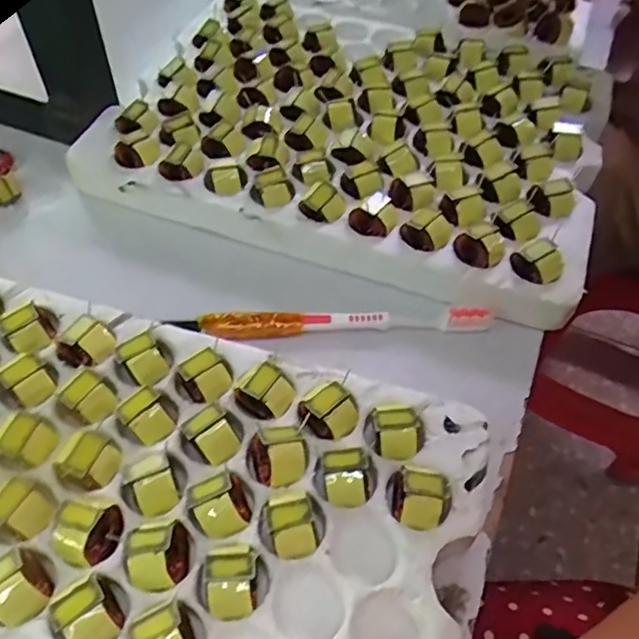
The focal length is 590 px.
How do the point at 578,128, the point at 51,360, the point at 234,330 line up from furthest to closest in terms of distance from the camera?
1. the point at 578,128
2. the point at 234,330
3. the point at 51,360

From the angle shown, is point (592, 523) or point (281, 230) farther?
point (592, 523)

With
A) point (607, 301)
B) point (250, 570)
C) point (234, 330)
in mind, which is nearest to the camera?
point (250, 570)

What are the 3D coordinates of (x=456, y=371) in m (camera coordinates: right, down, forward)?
(0.090, 0.034, 0.389)

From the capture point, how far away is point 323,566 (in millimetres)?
284

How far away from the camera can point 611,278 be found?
2.604 ft

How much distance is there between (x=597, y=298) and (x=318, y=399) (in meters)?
0.686

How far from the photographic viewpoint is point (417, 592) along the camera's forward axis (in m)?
0.274

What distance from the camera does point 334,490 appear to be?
29.8 centimetres

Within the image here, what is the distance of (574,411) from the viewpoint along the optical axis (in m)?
1.032

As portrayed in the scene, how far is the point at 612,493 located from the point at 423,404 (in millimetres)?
926

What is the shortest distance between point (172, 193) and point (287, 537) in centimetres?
26.4

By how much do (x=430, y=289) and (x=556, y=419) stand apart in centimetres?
76.9

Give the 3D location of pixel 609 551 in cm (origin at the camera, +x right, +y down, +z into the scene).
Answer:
(49.7, 39.7, 100.8)

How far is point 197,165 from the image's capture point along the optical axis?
0.441 metres

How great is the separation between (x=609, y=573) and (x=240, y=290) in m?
0.893

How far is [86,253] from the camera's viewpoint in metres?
0.436

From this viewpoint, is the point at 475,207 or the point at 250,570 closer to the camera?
the point at 250,570

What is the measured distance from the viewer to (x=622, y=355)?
1286mm

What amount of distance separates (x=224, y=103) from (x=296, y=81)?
64 mm

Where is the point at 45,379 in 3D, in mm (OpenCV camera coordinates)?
(-154, 34, 328)

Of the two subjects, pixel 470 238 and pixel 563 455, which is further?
pixel 563 455

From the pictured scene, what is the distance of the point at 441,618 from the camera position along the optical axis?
267mm
